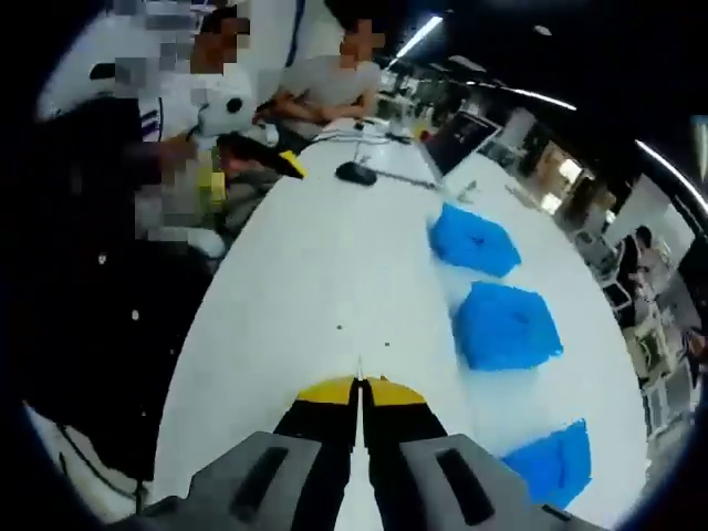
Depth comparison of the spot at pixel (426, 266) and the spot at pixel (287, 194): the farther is the spot at pixel (287, 194).
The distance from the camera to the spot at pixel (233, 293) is 25.9 centimetres.
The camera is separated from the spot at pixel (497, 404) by 22.3 centimetres.
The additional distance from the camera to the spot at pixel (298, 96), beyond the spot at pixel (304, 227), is 49.2 centimetres.
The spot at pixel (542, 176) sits 343.9 centimetres from the camera.
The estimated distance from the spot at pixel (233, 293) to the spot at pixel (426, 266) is 29.0 centimetres.
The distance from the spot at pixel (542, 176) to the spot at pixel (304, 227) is 525.1 centimetres.
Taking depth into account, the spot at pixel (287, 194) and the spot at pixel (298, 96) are 80.6 centimetres apart.
